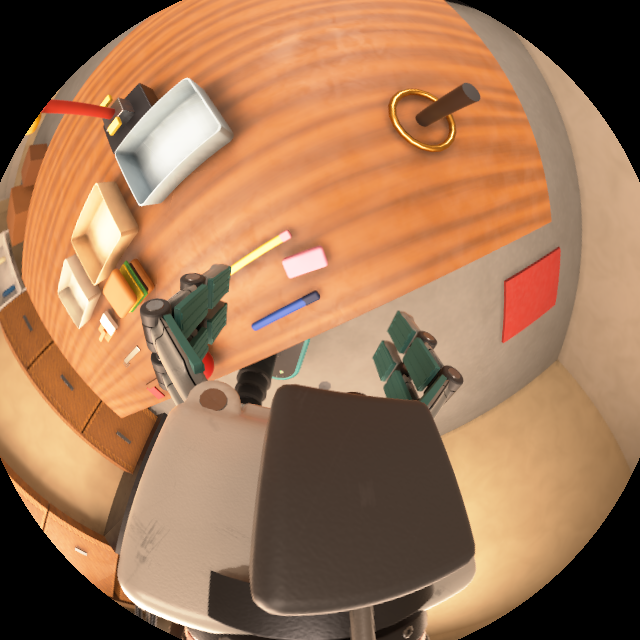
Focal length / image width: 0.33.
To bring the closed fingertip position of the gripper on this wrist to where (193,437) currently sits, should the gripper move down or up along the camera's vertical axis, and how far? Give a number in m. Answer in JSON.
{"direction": "down", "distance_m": 0.028}

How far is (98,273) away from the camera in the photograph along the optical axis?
0.818 ft

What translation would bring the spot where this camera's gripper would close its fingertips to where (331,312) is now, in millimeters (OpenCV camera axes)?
(26, -10, 190)

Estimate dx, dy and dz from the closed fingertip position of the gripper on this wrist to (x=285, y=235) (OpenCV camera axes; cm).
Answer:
(-3.9, -11.0, 11.3)

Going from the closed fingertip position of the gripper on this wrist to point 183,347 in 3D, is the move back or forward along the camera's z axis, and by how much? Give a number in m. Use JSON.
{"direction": "back", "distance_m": 0.090}

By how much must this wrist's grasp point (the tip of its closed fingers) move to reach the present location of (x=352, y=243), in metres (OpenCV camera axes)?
(0.054, -0.106, 0.133)

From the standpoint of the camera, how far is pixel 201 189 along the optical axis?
22.9 centimetres

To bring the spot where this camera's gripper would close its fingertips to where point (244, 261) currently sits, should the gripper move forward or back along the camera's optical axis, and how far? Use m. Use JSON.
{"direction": "forward", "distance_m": 0.131}

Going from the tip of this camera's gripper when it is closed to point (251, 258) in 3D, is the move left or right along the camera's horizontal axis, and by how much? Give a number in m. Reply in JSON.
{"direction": "left", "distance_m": 0.090}

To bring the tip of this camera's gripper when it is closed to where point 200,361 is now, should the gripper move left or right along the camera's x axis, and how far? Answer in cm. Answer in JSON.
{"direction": "left", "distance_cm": 3.0}

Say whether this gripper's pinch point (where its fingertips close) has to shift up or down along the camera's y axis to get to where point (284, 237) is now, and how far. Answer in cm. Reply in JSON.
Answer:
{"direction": "up", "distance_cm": 10.8}

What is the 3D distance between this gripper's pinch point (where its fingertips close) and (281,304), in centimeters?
19.0

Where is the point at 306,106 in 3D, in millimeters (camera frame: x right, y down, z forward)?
(-18, -284, 175)

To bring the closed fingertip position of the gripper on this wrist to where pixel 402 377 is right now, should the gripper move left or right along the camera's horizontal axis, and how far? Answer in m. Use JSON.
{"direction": "right", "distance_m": 0.062}

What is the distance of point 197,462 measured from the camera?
31mm

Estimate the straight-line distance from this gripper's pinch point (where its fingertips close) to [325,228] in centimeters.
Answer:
17.4

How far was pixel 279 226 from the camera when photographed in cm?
26.7

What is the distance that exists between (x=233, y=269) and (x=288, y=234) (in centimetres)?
9.7
